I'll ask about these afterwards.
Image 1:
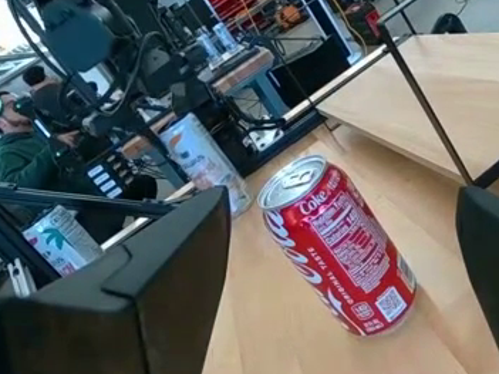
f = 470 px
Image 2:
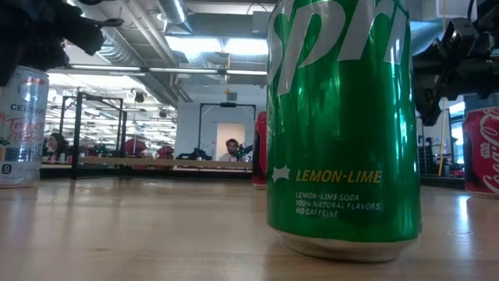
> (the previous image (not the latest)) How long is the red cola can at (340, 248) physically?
5.2 inches
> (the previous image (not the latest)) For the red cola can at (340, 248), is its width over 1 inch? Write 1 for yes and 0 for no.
1
